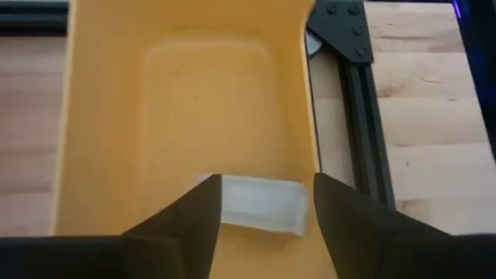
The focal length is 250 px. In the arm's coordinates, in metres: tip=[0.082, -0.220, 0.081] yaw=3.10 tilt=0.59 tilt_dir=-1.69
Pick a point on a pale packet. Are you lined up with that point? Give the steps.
Pale packet: at (260, 203)
Spot straight below the gripper: (258, 188)
Offset right in the image ≈ 0.001 m
Offset up in the image ≈ -0.010 m
Image right, in the arm's axes = (cos(yaw), sin(yaw)) = (cos(3.10), sin(3.10)) = (-0.999, 0.042)
Image up, in the arm's axes = (-sin(yaw), cos(yaw)) = (-0.042, -0.999)
Move = offset right · image right + offset up · image up = 0.001 · (-0.999, 0.042) + (-0.010) · (-0.042, -0.999) = (-0.001, 0.010) m
Target = tip + move = (0.082, -0.220) + (-0.001, 0.010) = (0.081, -0.210) m
Distance to move = √((-0.001)² + 0.010²) = 0.010 m
Lined up (within 0.02 m)? 0.010 < 0.02, so yes
